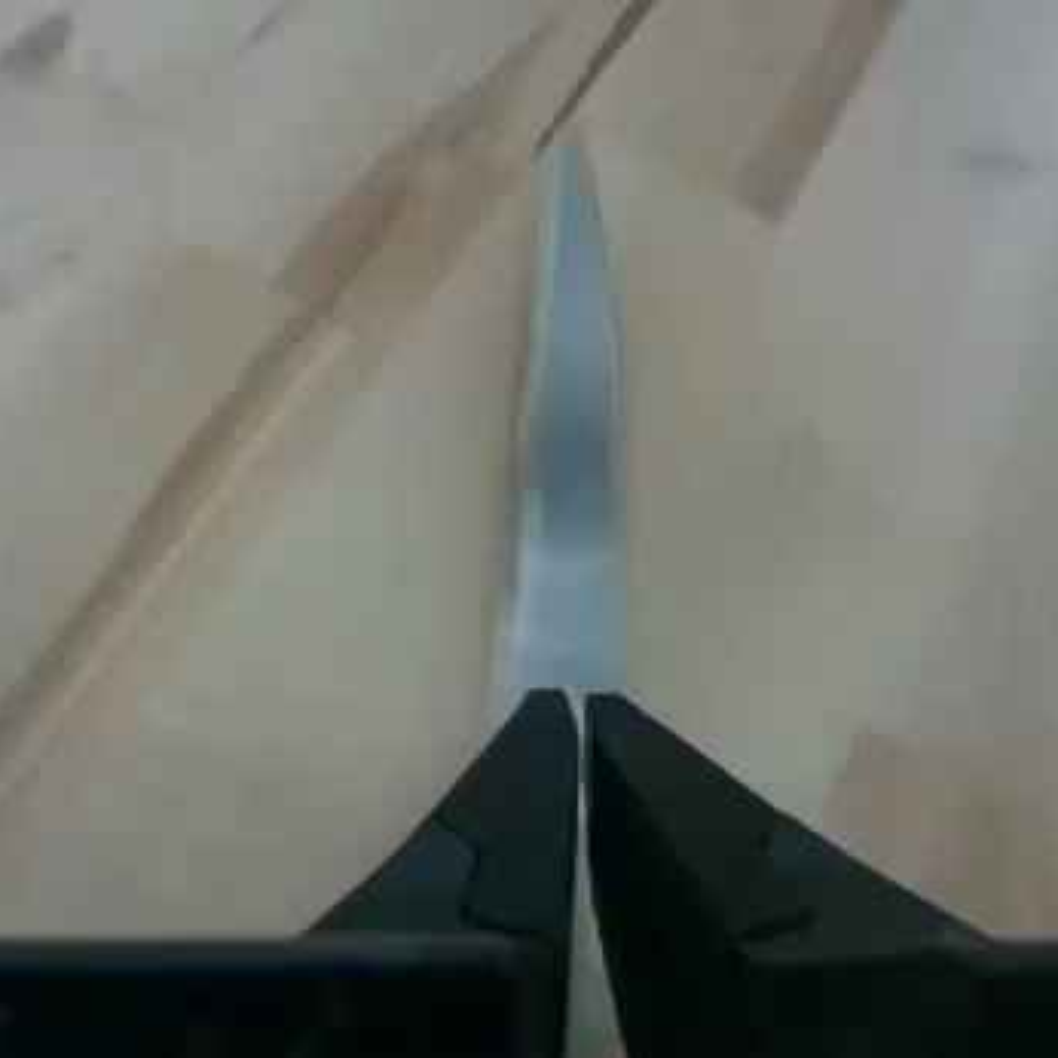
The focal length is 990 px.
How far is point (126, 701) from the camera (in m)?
0.13
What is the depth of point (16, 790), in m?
0.12
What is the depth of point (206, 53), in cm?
17.5
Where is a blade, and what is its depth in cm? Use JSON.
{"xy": [567, 460], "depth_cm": 15.1}
